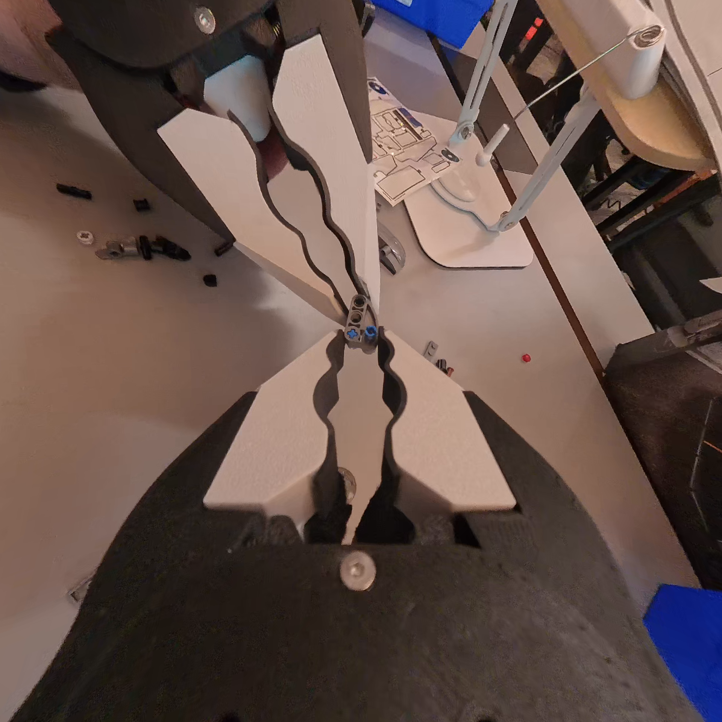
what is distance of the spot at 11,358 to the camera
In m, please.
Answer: Approx. 0.158 meters
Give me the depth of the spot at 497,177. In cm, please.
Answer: Approx. 41.3 centimeters
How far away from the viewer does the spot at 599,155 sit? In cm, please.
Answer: Approx. 171.2 centimeters
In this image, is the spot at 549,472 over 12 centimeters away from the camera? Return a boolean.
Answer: False
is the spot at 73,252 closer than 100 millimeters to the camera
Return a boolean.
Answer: False
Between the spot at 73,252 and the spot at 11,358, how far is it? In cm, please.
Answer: Approx. 7.1 centimeters
